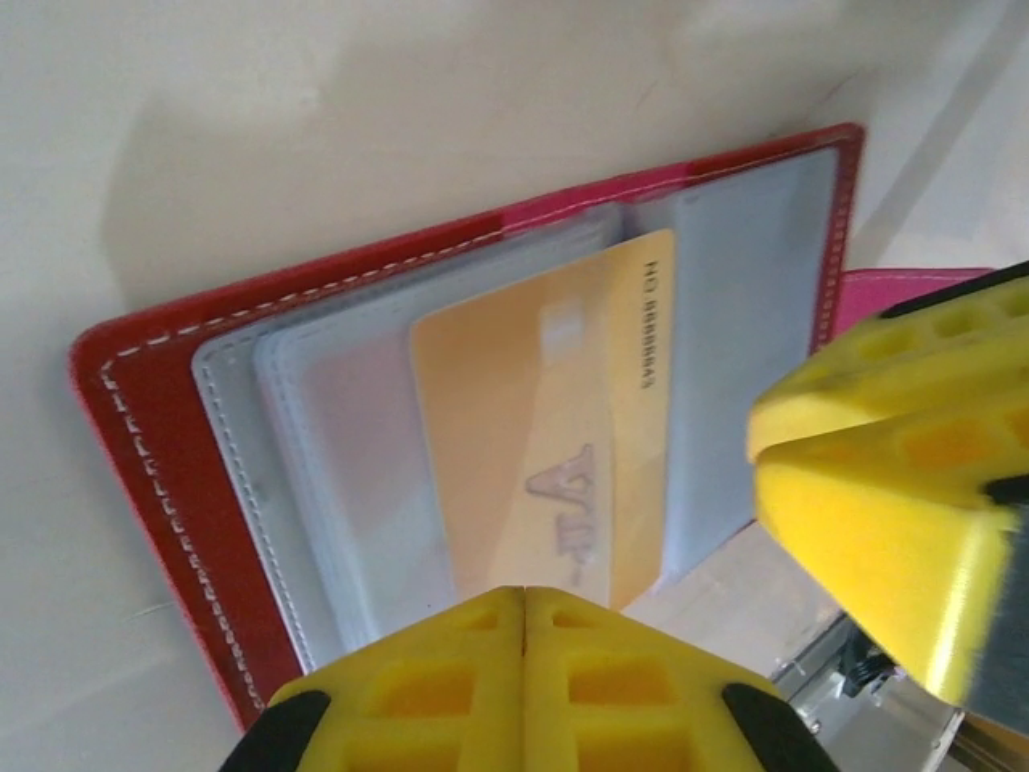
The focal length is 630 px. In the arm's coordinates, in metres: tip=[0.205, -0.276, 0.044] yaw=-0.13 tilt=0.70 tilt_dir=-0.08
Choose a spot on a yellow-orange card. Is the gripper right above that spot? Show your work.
Yellow-orange card: at (541, 373)
Where the gripper would land: (463, 566)
Gap right in the image ≈ 0.017 m
Gap up in the image ≈ 0.030 m
Image right, in the arm's axes = (cos(yaw), sin(yaw)) = (cos(-0.13), sin(-0.13)) = (0.992, -0.130)
Image up, in the arm's axes = (-sin(yaw), cos(yaw)) = (0.130, 0.992)
Move = gap right × image right + gap up × image up = 0.017 × (0.992, -0.130) + 0.030 × (0.130, 0.992) = (0.021, 0.028) m
Target = tip + move = (0.205, -0.276) + (0.021, 0.028) = (0.226, -0.248) m
Distance to move = √(0.021² + 0.028²) = 0.035 m
Lined up (within 0.02 m)? 0.035 ≥ 0.02, so no
